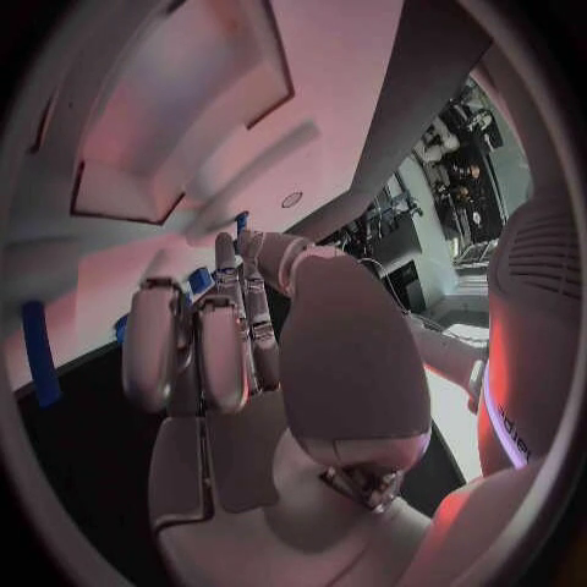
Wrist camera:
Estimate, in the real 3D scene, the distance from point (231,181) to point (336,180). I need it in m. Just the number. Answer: 0.133
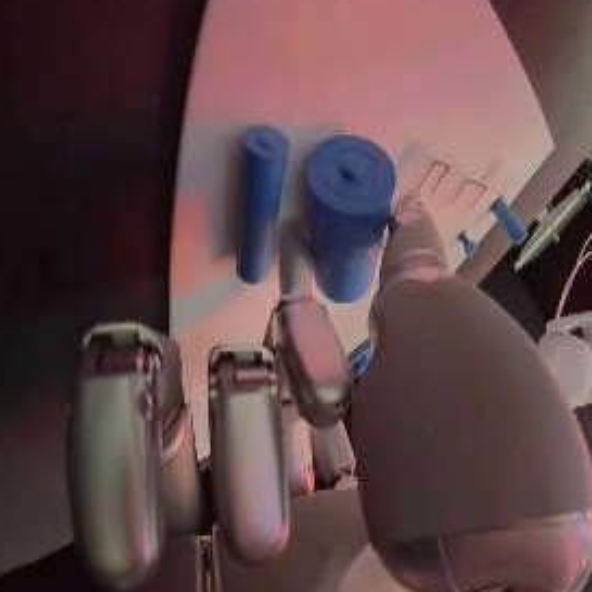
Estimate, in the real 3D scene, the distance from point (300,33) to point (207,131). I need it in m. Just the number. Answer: 0.035
